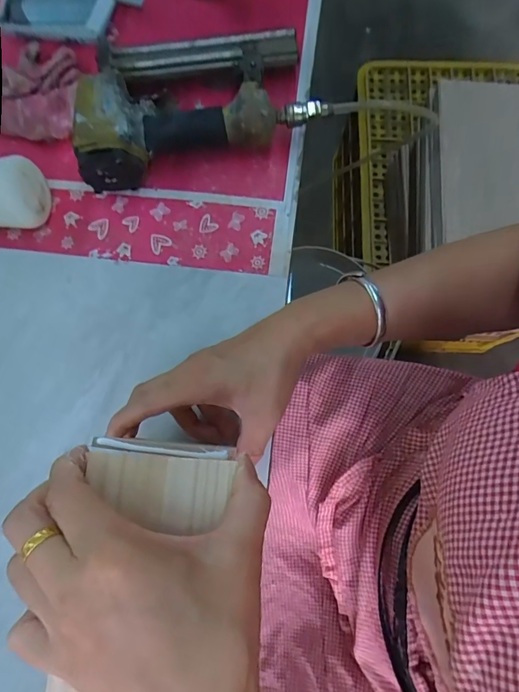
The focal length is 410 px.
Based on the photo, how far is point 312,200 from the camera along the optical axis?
3.631 ft

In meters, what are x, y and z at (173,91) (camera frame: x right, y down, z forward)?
(-0.094, -0.280, 0.452)

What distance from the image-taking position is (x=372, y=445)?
428 millimetres

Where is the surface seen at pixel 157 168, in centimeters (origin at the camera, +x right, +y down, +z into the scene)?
(-10.8, -18.7, 43.2)

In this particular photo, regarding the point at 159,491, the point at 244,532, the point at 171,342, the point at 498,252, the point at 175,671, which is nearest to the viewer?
the point at 175,671

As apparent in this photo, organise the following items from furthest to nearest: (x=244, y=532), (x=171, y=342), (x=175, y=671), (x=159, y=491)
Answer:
1. (x=171, y=342)
2. (x=159, y=491)
3. (x=244, y=532)
4. (x=175, y=671)

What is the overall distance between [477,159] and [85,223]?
2.092 ft

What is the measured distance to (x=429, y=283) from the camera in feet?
1.046

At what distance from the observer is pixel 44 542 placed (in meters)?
0.188

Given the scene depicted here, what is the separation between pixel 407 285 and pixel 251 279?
5.86 inches

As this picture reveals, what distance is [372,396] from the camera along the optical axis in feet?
1.465

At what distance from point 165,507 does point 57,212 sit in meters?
0.350

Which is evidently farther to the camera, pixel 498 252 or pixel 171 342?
pixel 171 342

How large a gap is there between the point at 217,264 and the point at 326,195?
2.549 feet

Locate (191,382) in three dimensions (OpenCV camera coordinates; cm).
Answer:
(-4.8, 2.6, 29.2)

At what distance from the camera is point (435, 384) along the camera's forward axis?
453 millimetres

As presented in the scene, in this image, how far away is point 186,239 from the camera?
1.388 ft

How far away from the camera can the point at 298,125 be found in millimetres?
422

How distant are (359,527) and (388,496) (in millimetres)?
62

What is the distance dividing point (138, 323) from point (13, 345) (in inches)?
4.69

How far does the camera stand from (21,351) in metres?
0.392

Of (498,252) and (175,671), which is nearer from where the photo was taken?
(175,671)
